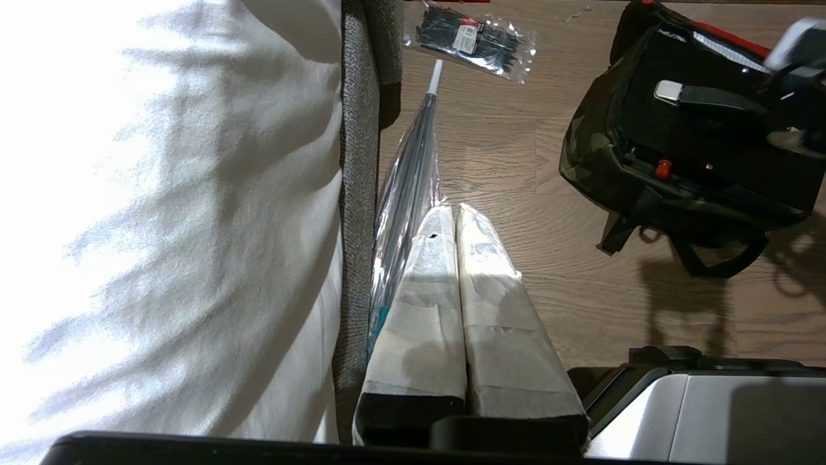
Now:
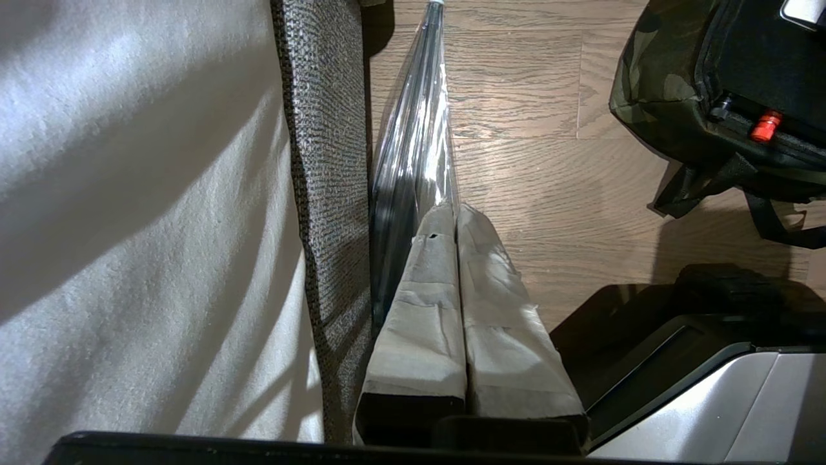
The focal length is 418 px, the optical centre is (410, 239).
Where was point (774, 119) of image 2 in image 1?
[667, 161]
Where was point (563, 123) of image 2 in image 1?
[525, 181]
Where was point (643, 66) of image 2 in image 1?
[577, 136]
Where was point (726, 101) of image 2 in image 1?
[633, 148]
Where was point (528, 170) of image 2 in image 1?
[500, 215]
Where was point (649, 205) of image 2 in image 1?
[598, 246]
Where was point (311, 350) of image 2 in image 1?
[340, 228]
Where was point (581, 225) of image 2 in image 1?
[544, 261]
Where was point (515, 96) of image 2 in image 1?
[488, 161]
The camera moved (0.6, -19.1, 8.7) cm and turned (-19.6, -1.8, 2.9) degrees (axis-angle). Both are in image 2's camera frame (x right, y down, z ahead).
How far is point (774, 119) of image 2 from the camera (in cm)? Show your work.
Same point in image 1: (667, 161)
Lens distortion: small
With the camera's turn undone = (667, 161) rotated by (19.6, 1.8, -2.9) degrees = (716, -24)
Shift in y = -24 − 119 = -143 px
Pixels from centre = -24 − 239 = -263 px
Depth = (focal length × move down − pixels from centre × move ahead) ÷ shift = (418 × (-19.1) − (-263) × 8.7) ÷ (-143) = (-7983.8 − (-2288.1)) ÷ (-143) = -5695.7 ÷ (-143) = 39.8 cm
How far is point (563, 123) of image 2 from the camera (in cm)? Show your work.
Same point in image 1: (525, 181)
Lens distortion: small
With the camera's turn undone = (525, 181) rotated by (19.6, 1.8, -2.9) degrees = (547, 13)
Shift in y = 13 − 123 = -110 px
Pixels from centre = 13 − 239 = -226 px
Depth = (focal length × move down − pixels from centre × move ahead) ÷ shift = (418 × (-19.1) − (-226) × 8.7) ÷ (-110) = (-7983.8 − (-1966.2)) ÷ (-110) = -6017.6 ÷ (-110) = 54.7 cm
